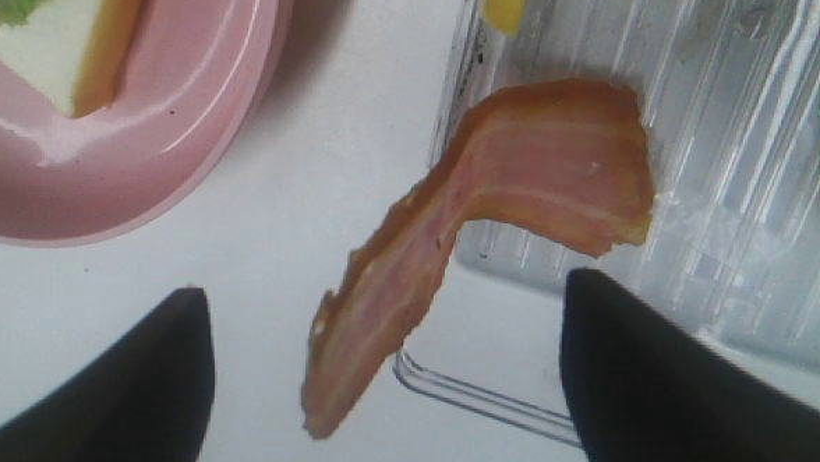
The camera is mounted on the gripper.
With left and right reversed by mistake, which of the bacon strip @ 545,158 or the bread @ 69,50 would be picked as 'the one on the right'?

The bread

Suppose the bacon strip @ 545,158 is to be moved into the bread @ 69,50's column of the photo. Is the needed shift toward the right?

No

